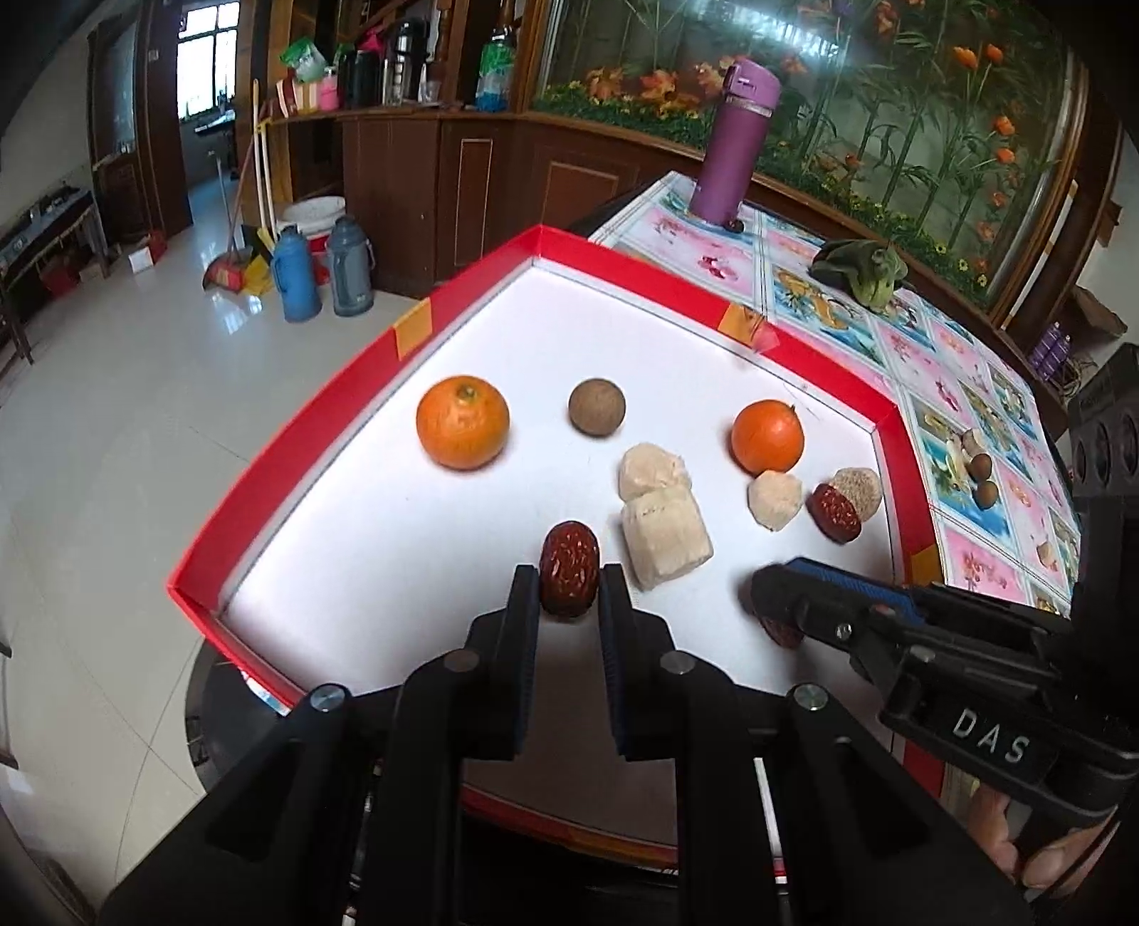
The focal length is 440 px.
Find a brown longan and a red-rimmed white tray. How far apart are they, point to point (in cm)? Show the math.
Brown longan: at (596, 407), depth ≈ 15.8 cm
Red-rimmed white tray: at (300, 442), depth ≈ 12.1 cm
Gap in the image plane ≈ 9.7 cm
Depth gap = 15.8 − 12.1 = 3.7 cm
Distance = √(gap in the image plane² + depth gap²) = √(9.7² + 3.7²) = 10.4 cm
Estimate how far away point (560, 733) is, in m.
0.106
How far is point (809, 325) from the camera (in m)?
0.311
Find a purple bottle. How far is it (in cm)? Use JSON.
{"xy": [734, 143], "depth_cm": 35.9}
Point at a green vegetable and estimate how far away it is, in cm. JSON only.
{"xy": [865, 271], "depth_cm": 36.4}
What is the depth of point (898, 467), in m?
0.197
